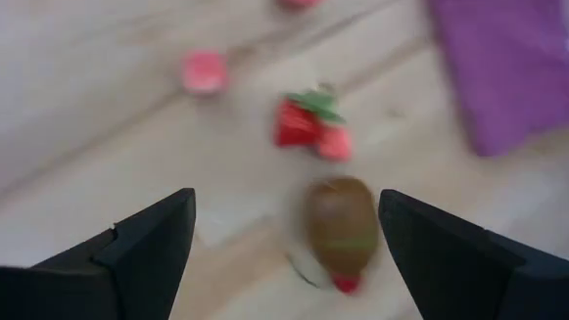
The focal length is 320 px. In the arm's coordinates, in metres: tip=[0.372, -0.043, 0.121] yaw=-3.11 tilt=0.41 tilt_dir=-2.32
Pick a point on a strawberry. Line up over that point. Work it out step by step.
Strawberry: at (298, 122)
Going straight down, the gripper lands at: (223, 163)
Gap right in the picture ≈ 0.043 m
Gap up in the picture ≈ 0.030 m
Picture right, in the arm's axes = (cos(yaw), sin(yaw)) = (cos(-3.11), sin(-3.11)) = (-1.000, -0.032)
Picture up, in the arm's axes = (-sin(yaw), cos(yaw)) = (0.032, -1.000)
Move = gap right × picture right + gap up × picture up = 0.043 × (-1.000, -0.032) + 0.030 × (0.032, -1.000) = (-0.042, -0.031) m
Goal = tip + move = (0.372, -0.043) + (-0.042, -0.031) = (0.330, -0.074) m
Distance to move = √((-0.042)² + (-0.031)²) = 0.052 m
Lined up before the move (within 0.02 m)? 0.052 ≥ 0.02, so no
